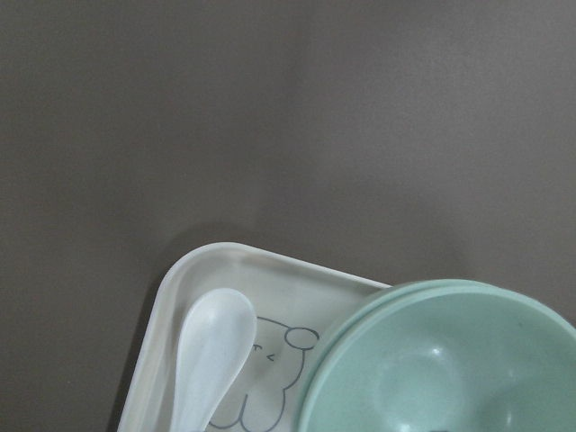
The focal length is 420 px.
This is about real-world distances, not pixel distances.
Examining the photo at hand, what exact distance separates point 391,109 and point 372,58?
3.0 cm

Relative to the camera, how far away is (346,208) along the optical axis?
0.762 ft

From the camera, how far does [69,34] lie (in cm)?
21.0

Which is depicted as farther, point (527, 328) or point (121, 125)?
point (121, 125)

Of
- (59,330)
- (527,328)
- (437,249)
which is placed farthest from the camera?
(437,249)

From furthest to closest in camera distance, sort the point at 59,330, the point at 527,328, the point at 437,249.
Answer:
1. the point at 437,249
2. the point at 59,330
3. the point at 527,328

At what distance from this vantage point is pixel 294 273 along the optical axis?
0.224 meters

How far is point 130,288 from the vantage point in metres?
0.217

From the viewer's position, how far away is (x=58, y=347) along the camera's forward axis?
0.699ft

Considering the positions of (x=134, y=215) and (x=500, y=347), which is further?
(x=134, y=215)

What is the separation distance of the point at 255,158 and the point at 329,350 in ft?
0.344

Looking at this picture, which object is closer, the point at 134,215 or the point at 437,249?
the point at 134,215

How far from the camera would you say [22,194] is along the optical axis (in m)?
0.209

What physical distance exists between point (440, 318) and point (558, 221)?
117mm

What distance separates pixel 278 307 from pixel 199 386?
0.183 ft

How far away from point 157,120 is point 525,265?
225 millimetres

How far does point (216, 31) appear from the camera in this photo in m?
0.220

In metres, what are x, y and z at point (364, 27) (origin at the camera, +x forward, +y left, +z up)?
(0.231, -0.042, 0.106)

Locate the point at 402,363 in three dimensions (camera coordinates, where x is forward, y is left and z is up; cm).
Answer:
(20.0, -5.4, -6.9)

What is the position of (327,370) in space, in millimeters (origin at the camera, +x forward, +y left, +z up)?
(175, -16, -63)

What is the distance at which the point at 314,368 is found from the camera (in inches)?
7.68

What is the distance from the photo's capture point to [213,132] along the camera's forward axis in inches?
8.71

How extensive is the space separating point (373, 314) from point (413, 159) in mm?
99
